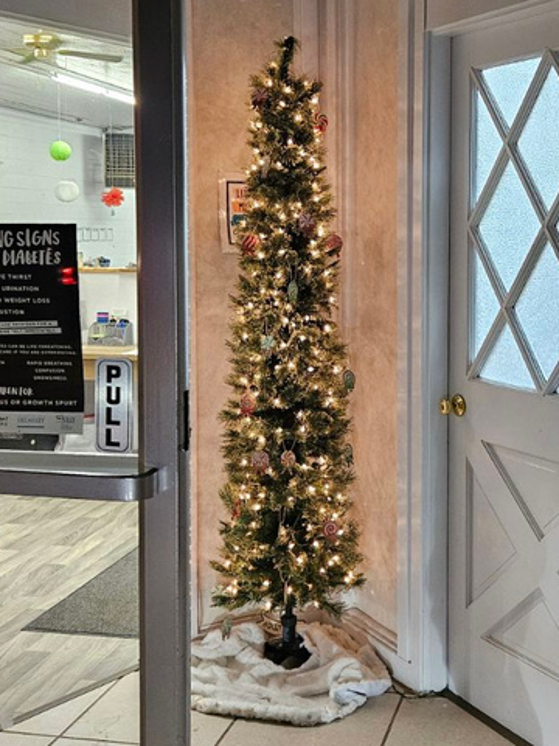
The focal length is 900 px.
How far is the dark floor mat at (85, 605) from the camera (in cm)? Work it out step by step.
Edge pixels: (23, 629), (136, 550)
True size: about 22.4 cm
Size in the image = sqrt((136 - 23)^2 + (629 - 550)^2) = 138 px
Distance from the camera = focal length * true size / size in the image = 900 * 22.4 / 138 = 146.1 cm
